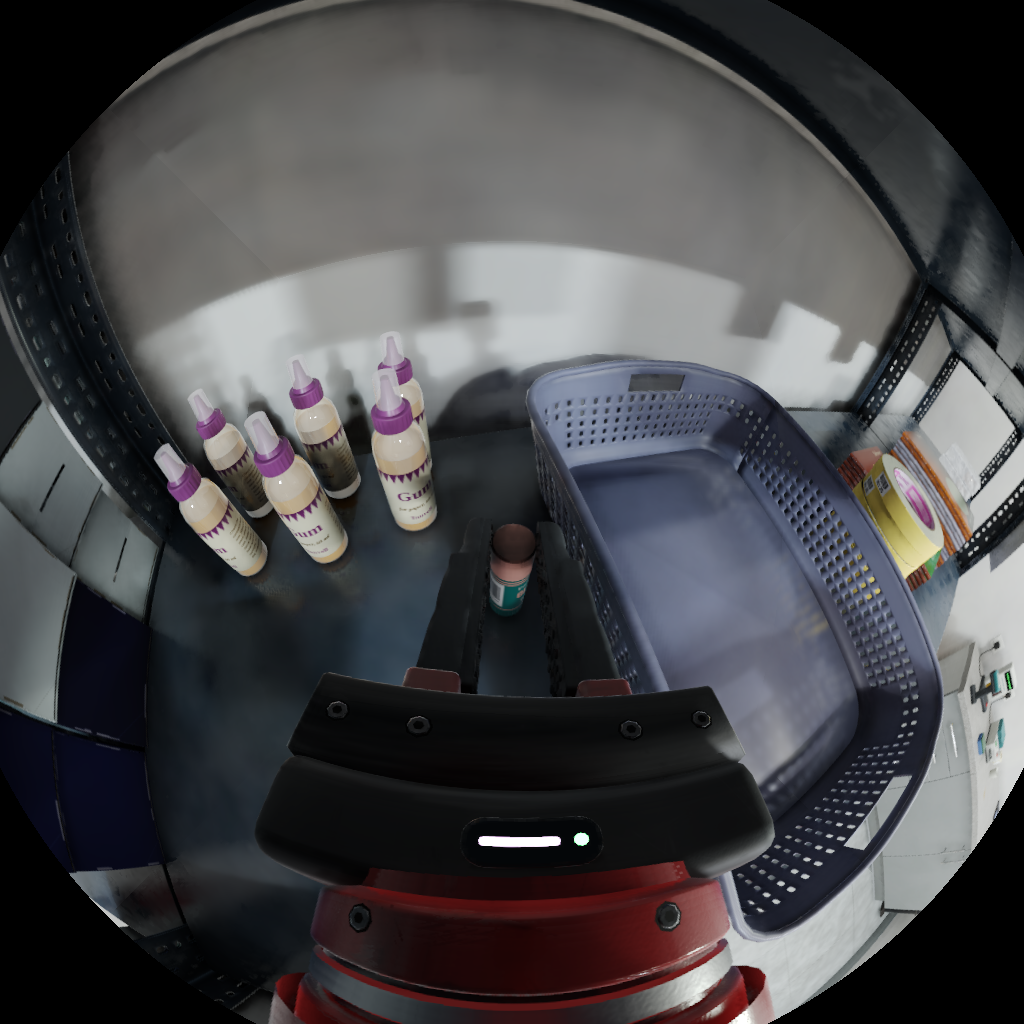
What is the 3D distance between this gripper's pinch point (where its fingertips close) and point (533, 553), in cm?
1.9

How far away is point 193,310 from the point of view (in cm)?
14.7

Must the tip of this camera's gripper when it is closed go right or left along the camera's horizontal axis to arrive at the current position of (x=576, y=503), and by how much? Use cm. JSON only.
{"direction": "right", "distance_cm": 3.0}

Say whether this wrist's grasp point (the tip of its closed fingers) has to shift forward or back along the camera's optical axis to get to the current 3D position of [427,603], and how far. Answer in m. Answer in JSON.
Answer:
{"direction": "forward", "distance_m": 0.049}

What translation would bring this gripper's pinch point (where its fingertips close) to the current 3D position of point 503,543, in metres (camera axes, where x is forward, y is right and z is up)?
(-0.013, -0.005, -0.003)

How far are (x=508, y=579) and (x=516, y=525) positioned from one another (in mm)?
26

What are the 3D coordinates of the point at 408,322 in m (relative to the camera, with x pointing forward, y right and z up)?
(0.233, -0.081, 0.148)

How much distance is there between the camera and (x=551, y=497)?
0.228 meters

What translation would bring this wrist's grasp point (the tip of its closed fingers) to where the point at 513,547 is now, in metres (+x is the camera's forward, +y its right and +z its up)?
(-0.014, 0.000, -0.005)

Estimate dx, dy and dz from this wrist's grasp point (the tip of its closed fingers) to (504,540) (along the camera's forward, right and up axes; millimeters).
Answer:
(-12, -4, -2)

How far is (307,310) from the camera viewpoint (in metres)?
0.194

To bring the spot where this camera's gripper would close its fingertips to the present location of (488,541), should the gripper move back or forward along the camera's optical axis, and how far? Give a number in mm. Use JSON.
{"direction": "back", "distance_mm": 27}

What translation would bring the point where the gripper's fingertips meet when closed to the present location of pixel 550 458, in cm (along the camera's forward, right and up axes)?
(2.9, 2.1, 4.2)

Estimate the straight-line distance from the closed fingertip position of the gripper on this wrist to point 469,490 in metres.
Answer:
0.116

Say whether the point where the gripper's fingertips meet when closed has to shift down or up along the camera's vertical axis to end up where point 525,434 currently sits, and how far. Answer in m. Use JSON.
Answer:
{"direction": "up", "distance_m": 0.084}

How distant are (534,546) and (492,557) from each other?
2.0 centimetres

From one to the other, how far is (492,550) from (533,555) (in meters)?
0.018

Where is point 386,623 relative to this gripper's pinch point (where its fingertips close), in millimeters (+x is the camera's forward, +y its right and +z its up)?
(38, -82, -61)

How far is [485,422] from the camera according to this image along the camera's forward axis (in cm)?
34.0

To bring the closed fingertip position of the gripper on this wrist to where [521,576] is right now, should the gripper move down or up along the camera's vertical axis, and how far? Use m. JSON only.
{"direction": "down", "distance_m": 0.019}
